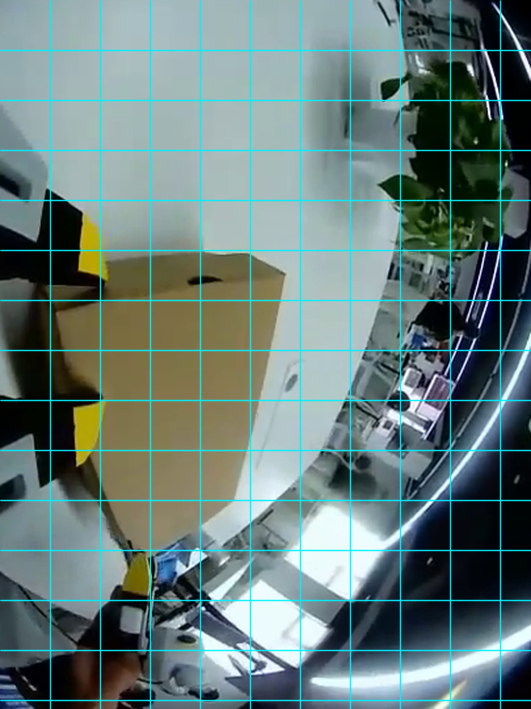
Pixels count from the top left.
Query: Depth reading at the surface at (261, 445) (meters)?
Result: 0.58
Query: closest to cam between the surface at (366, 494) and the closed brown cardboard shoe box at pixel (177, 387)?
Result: closed brown cardboard shoe box at pixel (177, 387)
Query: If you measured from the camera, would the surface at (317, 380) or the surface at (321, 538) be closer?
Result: surface at (317, 380)
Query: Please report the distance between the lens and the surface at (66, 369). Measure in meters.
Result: 0.09
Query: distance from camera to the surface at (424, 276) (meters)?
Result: 2.44
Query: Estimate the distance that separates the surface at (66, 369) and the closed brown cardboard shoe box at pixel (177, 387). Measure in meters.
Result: 0.06
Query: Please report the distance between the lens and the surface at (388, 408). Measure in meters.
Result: 2.53
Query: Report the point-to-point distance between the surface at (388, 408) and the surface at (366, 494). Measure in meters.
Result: 1.25
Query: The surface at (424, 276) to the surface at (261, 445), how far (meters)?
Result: 2.69
